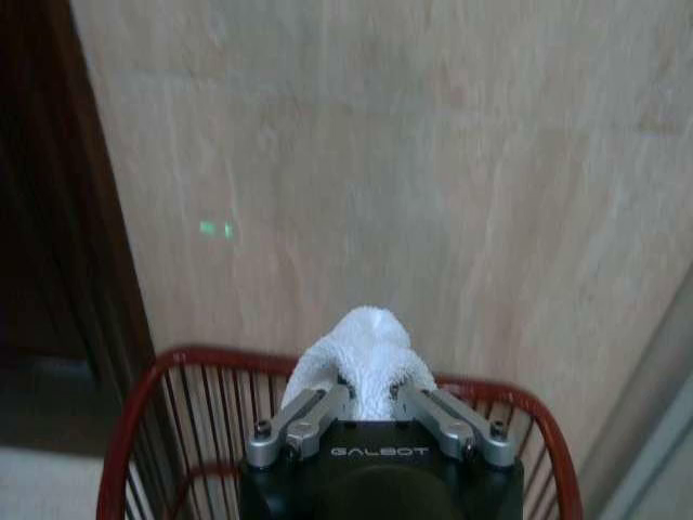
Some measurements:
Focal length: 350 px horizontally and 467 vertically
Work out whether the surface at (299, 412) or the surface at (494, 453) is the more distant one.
the surface at (299, 412)
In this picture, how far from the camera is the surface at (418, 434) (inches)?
roughly 5.7 inches
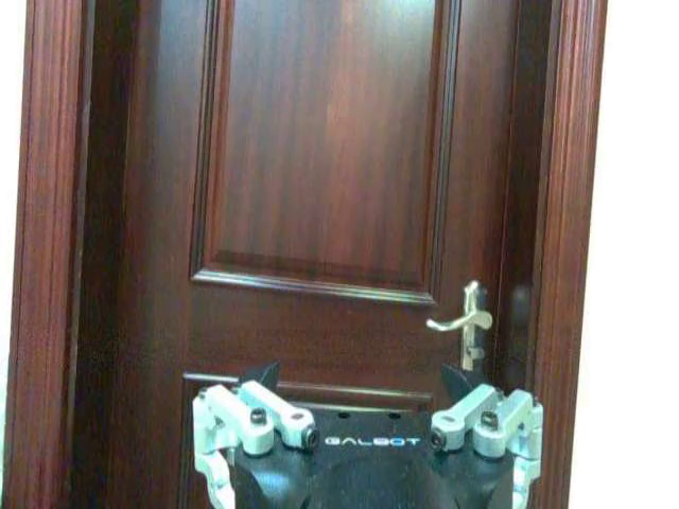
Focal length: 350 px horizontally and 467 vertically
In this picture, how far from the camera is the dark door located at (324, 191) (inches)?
roughly 24.6 inches
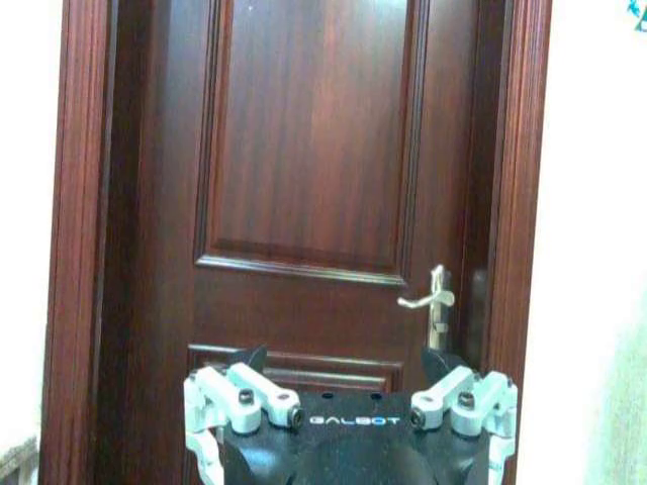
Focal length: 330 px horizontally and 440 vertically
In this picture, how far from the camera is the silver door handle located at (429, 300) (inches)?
roughly 26.0 inches
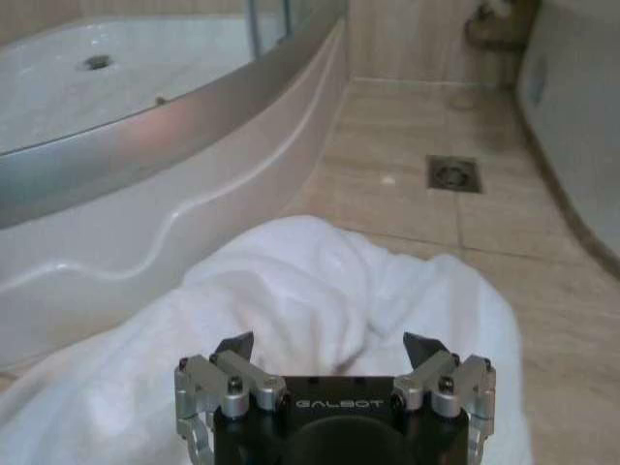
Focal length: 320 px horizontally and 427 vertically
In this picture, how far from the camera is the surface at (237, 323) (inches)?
roughly 11.6 inches
